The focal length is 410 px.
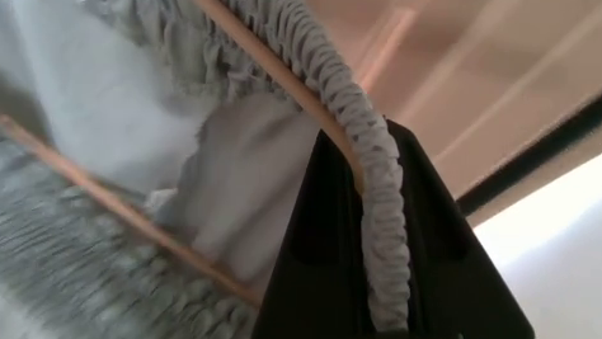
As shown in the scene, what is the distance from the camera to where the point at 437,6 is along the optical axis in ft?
1.586

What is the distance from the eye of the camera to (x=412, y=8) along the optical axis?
47.8 centimetres

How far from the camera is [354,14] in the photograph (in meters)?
0.480

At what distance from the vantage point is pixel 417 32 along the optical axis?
52.0 centimetres
